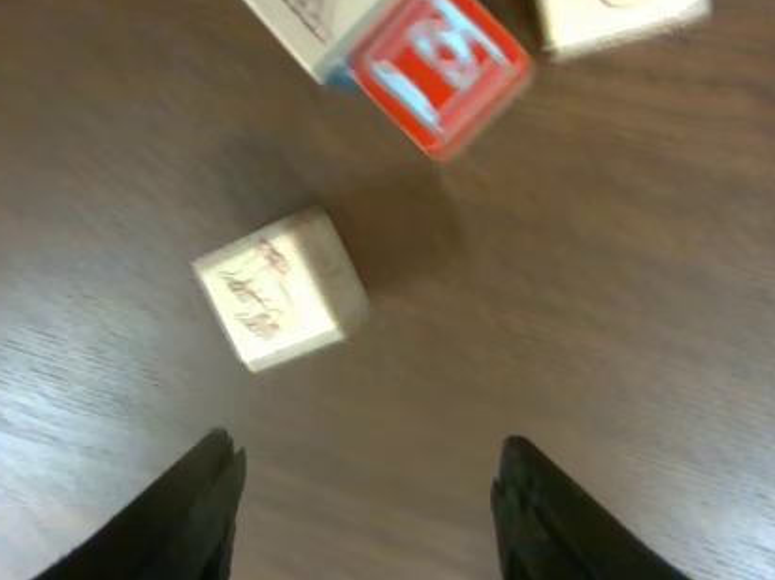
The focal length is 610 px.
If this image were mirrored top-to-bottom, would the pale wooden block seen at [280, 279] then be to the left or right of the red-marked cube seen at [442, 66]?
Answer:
left
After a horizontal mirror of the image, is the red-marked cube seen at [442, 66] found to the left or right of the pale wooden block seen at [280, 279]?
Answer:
left
